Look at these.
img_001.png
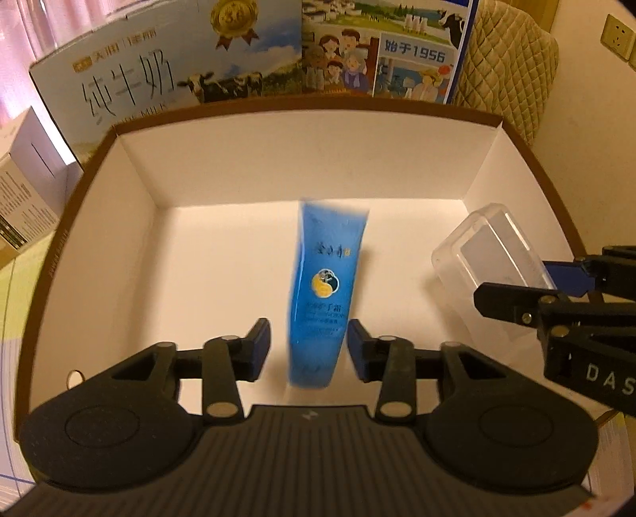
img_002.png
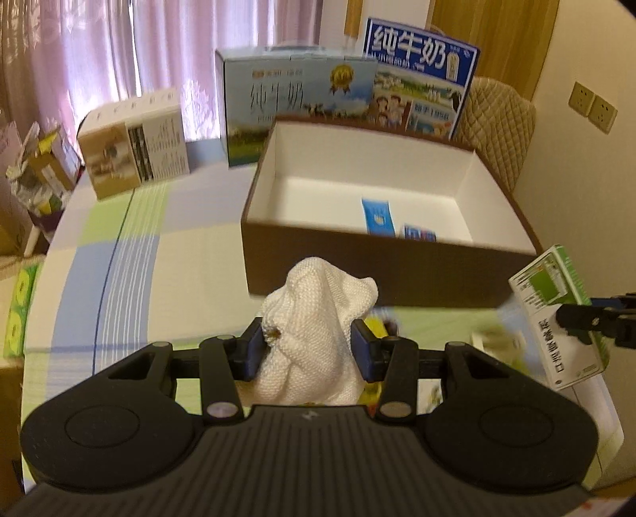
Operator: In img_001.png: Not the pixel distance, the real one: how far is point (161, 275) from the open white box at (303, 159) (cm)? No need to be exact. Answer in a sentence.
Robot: In the real scene, point (161, 275) and the open white box at (303, 159) are separated by 17 centimetres, point to point.
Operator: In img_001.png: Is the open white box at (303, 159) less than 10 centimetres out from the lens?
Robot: No.
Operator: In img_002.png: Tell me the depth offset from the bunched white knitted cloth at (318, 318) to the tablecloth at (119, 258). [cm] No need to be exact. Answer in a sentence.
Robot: The tablecloth at (119, 258) is farther from the camera than the bunched white knitted cloth at (318, 318) by 22 centimetres.
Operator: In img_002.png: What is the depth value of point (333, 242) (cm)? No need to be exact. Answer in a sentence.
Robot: The camera depth at point (333, 242) is 26 centimetres.
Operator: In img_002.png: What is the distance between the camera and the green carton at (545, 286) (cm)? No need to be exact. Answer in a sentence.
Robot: Seen from the camera, the green carton at (545, 286) lies at a depth of 19 centimetres.
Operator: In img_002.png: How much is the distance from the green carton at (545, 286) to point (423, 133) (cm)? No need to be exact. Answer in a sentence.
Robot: The green carton at (545, 286) and point (423, 133) sit about 47 centimetres from each other.
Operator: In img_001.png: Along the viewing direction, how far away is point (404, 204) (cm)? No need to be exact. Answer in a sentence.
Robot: Point (404, 204) lies at roughly 29 centimetres from the camera.
